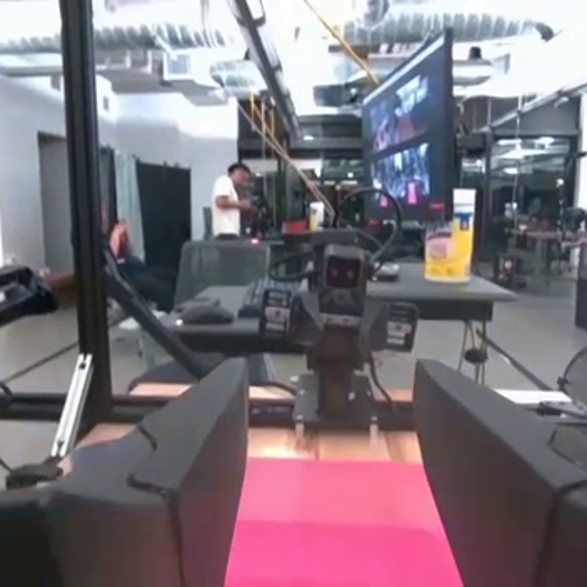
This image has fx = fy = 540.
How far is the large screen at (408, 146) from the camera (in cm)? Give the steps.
Real size ~ 36.2 cm
Opposite edges: (408, 59), (408, 215)
Apparent size = 215 - 59 = 156 px
Distance from the camera = focal length * real size / apparent size = 540 * 36.2 / 156 = 125.3 cm
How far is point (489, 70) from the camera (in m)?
4.953
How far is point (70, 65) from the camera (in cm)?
74.3
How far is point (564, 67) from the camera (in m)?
4.767
